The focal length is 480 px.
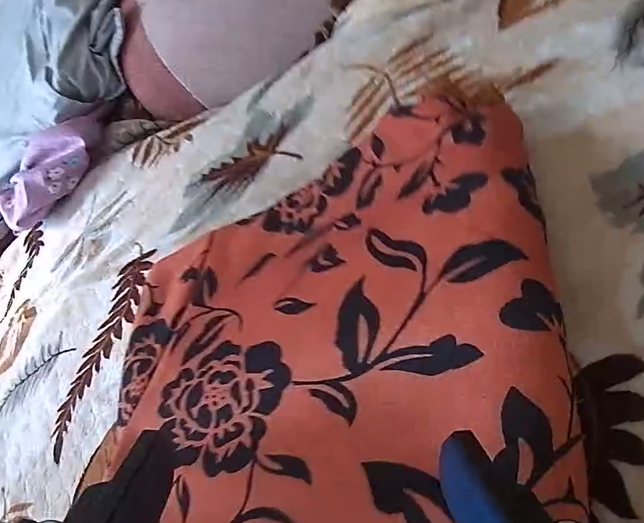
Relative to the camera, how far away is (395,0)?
0.419 metres

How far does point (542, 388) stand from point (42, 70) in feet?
2.386

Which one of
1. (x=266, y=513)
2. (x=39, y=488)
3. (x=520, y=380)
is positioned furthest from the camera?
(x=39, y=488)

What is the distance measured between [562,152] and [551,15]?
151mm

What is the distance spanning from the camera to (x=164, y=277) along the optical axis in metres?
0.293

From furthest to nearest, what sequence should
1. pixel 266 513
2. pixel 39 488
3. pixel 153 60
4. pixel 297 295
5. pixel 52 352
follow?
pixel 153 60
pixel 52 352
pixel 39 488
pixel 297 295
pixel 266 513

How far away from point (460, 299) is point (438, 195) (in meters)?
0.055

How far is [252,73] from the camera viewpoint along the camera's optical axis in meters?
0.542

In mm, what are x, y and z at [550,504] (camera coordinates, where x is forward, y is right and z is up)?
(112, 66, -67)

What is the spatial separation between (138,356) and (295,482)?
0.141m

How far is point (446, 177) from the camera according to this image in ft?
0.659

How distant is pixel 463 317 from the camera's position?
0.158m

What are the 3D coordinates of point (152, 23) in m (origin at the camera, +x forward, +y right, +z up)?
(0.527, -0.208, 0.306)

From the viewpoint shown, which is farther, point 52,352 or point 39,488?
point 52,352

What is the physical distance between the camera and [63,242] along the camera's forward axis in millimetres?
606

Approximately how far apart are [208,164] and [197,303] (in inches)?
9.61

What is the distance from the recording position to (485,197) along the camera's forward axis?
182 mm

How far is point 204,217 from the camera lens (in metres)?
0.402

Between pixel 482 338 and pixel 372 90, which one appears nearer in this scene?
pixel 482 338

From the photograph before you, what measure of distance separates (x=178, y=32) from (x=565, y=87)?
0.455 metres

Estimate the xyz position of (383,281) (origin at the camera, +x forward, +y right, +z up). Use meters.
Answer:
(0.190, 0.024, -0.008)

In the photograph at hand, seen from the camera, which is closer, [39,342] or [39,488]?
[39,488]

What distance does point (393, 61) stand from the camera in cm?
37.2
